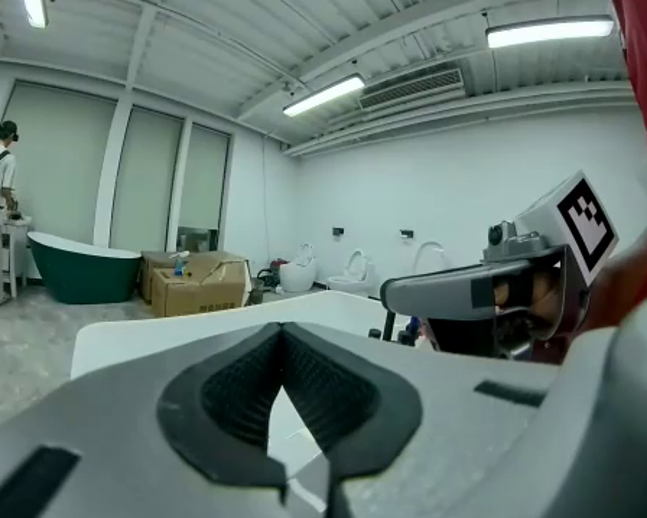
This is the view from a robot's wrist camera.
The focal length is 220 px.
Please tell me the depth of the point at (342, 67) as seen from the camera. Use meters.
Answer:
2.0 m.
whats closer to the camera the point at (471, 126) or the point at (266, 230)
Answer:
The point at (471, 126).
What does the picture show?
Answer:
A gripper's dark jaws are in front of a white-walled room with a green bathtub, cardboard boxes and toilets, with another hand-held device on the right.
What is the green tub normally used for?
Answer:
It is normally used for taking a bath.
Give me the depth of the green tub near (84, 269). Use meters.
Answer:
1.4 m.
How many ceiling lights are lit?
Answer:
There are three lit ceiling lights.
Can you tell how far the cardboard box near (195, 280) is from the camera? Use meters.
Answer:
1.8 m.
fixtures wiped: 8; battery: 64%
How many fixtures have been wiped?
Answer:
8 fixtures
